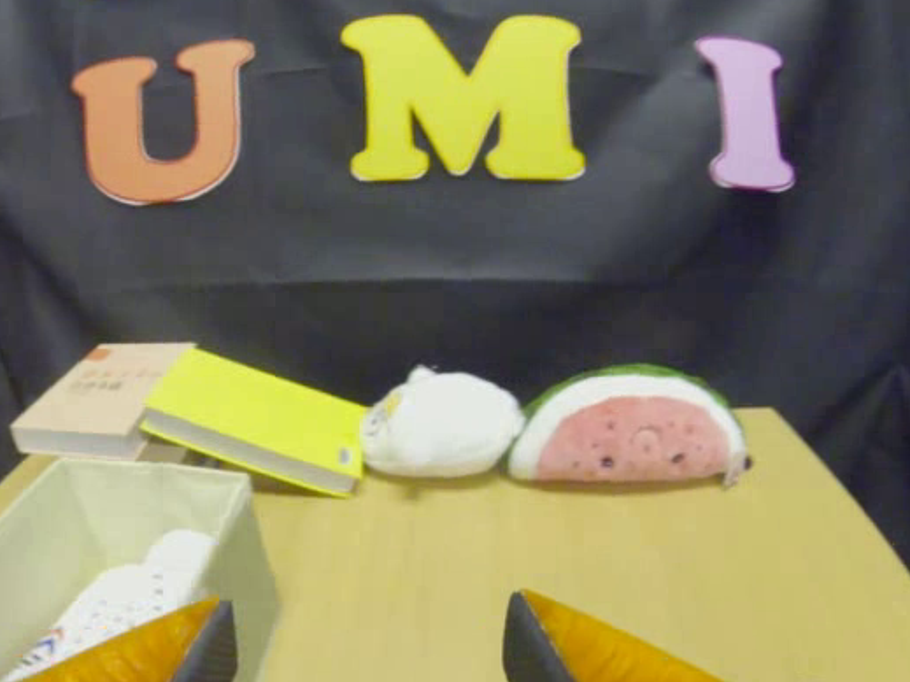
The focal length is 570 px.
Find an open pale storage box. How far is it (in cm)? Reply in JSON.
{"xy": [32, 570], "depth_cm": 37.1}
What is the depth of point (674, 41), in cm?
54.8
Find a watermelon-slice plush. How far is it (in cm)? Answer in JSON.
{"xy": [630, 430], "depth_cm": 55.0}
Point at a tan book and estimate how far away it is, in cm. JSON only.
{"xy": [100, 397], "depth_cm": 56.6}
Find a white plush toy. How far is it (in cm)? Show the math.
Location: (440, 421)
Edges: (365, 416), (517, 436)
Span in the image = √((517 - 365)² + (436 - 416)²) = 153 px
True span ≈ 16.7 cm
Distance from the camera = focal length · true span / span in the image = 570 · 16.7 / 153 = 62.2 cm
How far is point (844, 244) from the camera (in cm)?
63.5
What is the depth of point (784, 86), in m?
0.54
